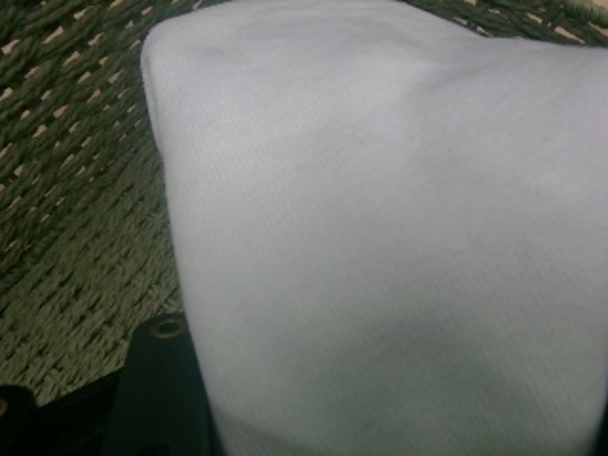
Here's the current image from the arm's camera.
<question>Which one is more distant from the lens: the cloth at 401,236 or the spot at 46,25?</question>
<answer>The spot at 46,25, it's more distant.</answer>
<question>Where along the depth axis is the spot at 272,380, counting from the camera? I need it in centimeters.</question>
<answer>I'd say 6.1 centimeters.</answer>
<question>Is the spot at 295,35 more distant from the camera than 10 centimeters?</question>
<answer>No</answer>
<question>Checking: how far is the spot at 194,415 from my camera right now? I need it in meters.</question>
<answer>Somewhere near 0.062 meters.</answer>
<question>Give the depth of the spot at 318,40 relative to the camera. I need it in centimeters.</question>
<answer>Its depth is about 7.0 centimeters.</answer>
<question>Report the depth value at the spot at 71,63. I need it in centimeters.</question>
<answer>Looks like 15.5 centimeters.</answer>
